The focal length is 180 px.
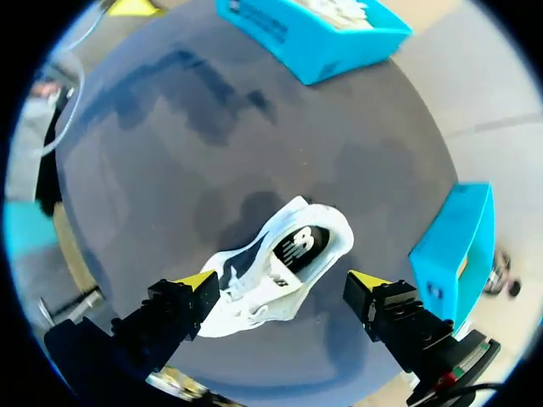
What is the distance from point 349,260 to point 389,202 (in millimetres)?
140

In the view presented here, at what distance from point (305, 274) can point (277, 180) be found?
0.473 ft

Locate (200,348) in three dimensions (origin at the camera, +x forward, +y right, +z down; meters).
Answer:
(0.265, -0.177, 0.300)

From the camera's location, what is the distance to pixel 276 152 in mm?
269

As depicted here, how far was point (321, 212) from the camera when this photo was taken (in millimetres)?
199

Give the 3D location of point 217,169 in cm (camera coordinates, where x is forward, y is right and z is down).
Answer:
(25.8, -10.1, -6.1)

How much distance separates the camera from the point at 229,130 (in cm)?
25.6

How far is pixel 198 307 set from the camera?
0.232 feet

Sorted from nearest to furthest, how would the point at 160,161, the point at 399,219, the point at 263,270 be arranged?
the point at 263,270 → the point at 160,161 → the point at 399,219

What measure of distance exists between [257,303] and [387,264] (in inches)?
11.05

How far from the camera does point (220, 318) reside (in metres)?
0.191

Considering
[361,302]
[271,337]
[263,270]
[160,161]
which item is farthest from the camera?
[271,337]

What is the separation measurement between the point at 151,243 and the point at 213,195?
147mm

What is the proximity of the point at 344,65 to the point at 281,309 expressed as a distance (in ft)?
1.339

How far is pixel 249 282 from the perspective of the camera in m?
0.175

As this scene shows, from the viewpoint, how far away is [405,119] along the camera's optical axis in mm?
306

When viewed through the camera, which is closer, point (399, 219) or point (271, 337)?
point (271, 337)

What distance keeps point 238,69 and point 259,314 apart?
389 mm

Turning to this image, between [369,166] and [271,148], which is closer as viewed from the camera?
[271,148]

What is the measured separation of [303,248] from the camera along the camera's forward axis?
24.1 centimetres

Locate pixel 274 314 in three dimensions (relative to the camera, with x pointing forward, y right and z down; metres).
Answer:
(0.176, -0.010, 0.119)

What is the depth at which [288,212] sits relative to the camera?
259 mm

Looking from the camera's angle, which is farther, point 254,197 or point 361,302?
point 254,197
